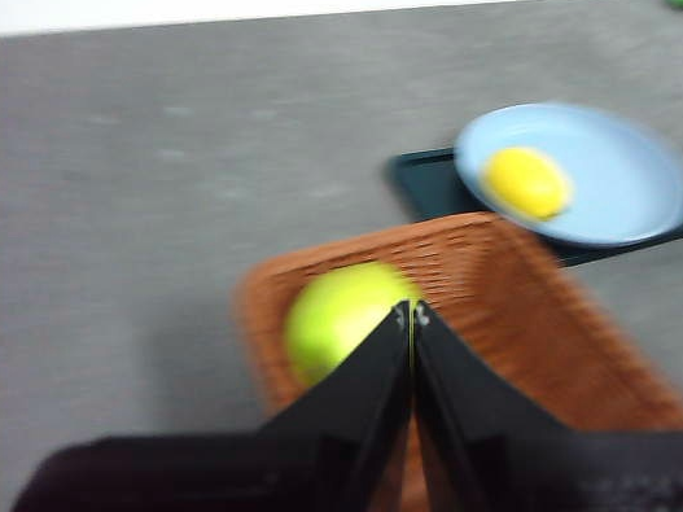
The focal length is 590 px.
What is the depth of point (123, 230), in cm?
45.4
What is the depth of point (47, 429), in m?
0.33
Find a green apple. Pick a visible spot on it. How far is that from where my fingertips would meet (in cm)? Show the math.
Where the fingertips would meet: at (411, 320), depth ≈ 13.3 cm
Green apple: at (344, 319), depth ≈ 30.8 cm
Ahead = object depth - fingertip depth = 30.8 - 13.3 = 17.5 cm
Right of the fingertips ≈ -3.5 cm
Down from the fingertips ≈ 3.5 cm
Straight-line distance = sqrt(ahead^2 + right^2 + down^2) = sqrt(17.5^2 + (-3.5)^2 + 3.5^2) = 18.2 cm
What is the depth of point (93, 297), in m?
0.40
